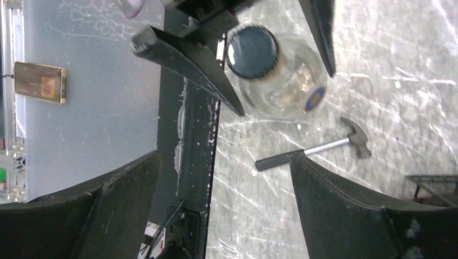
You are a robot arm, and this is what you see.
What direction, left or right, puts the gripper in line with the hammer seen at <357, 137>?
Right, judging by the image.
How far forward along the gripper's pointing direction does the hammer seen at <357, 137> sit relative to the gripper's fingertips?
About 0.118 metres.
